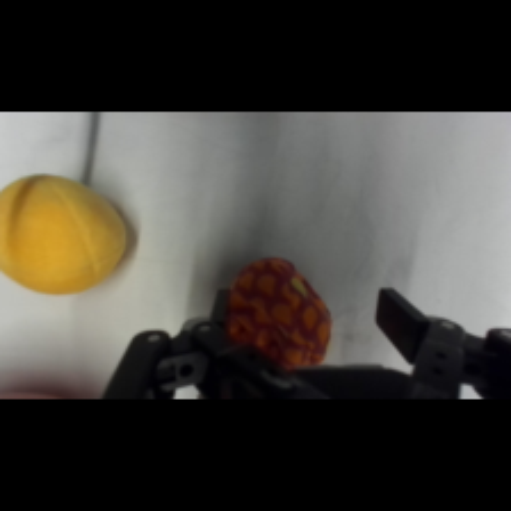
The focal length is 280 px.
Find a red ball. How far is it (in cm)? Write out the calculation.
Location: (277, 313)
Edges: (231, 287), (329, 336)
Size in pixels = sqrt((329 - 231)^2 + (336 - 287)^2) = 110 px
Physical size: about 6.1 cm
Depth = focal length * physical size / size in pixels = 280 * 6.1 / 110 = 15.5 cm
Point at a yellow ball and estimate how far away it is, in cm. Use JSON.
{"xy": [60, 233], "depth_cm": 13.6}
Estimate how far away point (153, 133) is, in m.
0.19
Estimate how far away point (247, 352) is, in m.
0.09
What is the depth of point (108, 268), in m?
0.16
